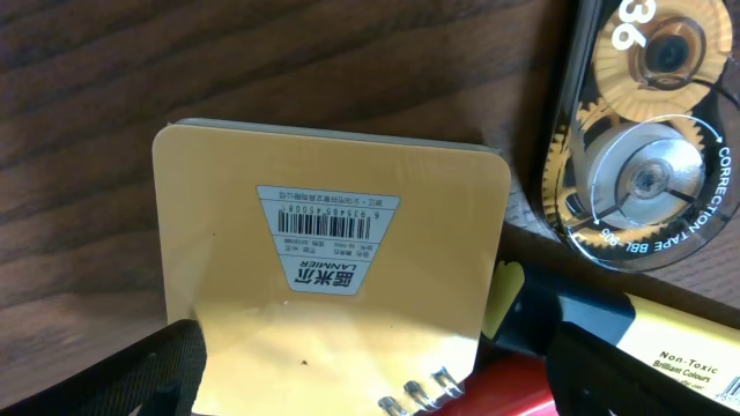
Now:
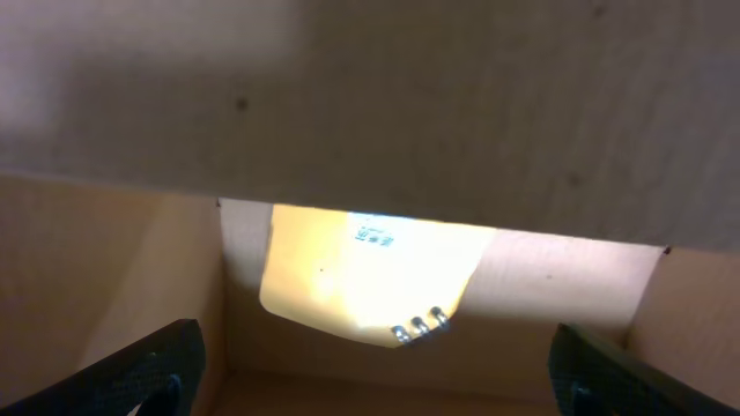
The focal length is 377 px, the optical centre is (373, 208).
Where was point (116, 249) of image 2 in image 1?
out of view
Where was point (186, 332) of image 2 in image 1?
on the gripper
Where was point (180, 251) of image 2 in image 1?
out of view
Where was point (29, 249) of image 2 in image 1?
out of view
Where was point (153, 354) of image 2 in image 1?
on the gripper
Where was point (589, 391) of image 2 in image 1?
on the gripper
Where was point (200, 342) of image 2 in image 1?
on the gripper
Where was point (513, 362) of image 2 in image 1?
out of view
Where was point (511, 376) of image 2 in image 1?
out of view
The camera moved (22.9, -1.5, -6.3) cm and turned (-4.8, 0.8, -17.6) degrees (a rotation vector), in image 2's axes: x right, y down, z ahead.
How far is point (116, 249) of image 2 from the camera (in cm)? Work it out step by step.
In image 1: out of view, so can't triangulate
Depth ≈ 10.1 cm
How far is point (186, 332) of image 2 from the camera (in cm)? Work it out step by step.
In image 1: it moves with the camera, so can't triangulate
Depth ≈ 8.9 cm
